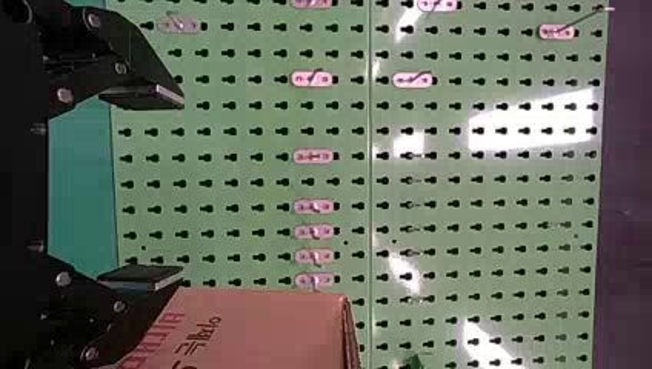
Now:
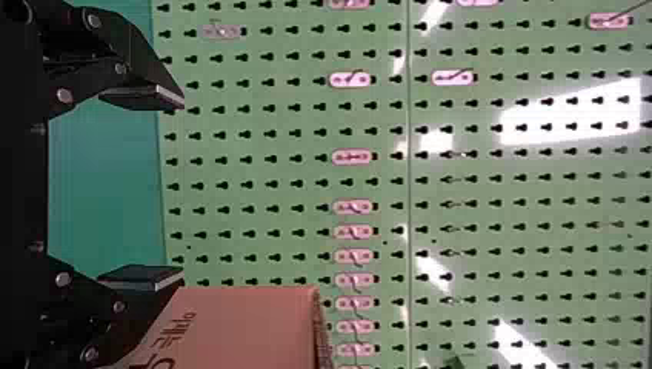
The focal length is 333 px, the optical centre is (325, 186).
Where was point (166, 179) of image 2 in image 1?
[120, 176]
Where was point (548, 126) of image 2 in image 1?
[503, 130]
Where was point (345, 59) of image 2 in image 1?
[307, 58]
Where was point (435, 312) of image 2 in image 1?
[396, 312]
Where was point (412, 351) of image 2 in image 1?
[373, 351]
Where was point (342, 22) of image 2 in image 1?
[305, 21]
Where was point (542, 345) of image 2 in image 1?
[496, 341]
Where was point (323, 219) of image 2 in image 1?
[284, 218]
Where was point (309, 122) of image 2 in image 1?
[271, 120]
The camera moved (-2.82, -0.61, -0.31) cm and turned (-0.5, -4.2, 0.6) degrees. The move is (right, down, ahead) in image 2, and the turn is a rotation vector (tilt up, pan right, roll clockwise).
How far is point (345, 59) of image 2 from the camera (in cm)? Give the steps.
In image 1: (307, 58)
Lens distortion: small
Corrected for the turn = (307, 58) rotated by (0.5, 4.2, -0.6) degrees = (330, 55)
Disparity in x = 330 - 345 = -15 px
Pixels from centre = 330 - 325 = 5 px
Depth = (focal length × move right - pixels from centre × move ahead) / disparity = (333 × (-2.82) - 5 × (-0.31)) / (-15) = (-939.06 - (-1.55)) / (-15) = -937.51 / (-15) = 62.5 cm
